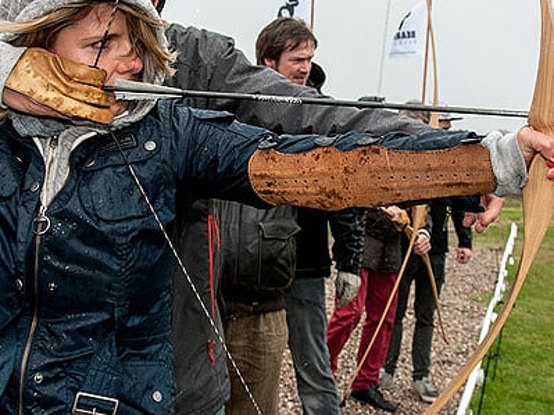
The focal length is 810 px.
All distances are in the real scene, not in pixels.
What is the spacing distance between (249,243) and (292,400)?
2.70 metres

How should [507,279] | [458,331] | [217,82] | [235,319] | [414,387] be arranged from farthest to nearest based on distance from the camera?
[507,279], [458,331], [414,387], [235,319], [217,82]

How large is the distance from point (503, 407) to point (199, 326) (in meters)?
4.22

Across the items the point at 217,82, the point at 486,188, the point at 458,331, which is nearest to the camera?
the point at 486,188

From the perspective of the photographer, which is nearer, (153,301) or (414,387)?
(153,301)

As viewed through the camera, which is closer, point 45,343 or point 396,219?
point 45,343

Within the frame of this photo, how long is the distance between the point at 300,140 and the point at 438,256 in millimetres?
4473

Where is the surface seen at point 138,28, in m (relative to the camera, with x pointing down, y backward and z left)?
(-0.38, -1.69, 0.29)

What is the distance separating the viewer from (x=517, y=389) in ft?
20.4

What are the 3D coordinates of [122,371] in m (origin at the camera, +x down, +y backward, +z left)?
(0.31, -1.54, 0.29)

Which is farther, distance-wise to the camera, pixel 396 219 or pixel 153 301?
pixel 396 219

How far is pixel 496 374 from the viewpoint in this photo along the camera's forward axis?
6.43 metres

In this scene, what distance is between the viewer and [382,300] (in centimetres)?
537

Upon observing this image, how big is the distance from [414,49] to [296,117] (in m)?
3.61

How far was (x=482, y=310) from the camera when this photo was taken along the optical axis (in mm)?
9024

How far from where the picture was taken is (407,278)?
5.62 m

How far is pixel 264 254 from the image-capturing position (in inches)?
119

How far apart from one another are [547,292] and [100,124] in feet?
34.3

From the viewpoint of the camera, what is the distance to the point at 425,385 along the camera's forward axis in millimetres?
5732

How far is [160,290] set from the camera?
5.36ft

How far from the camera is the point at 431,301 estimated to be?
18.8 ft

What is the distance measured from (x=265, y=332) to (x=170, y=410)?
5.11ft

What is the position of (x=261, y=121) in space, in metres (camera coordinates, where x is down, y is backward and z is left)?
(-0.23, -2.15, 0.04)
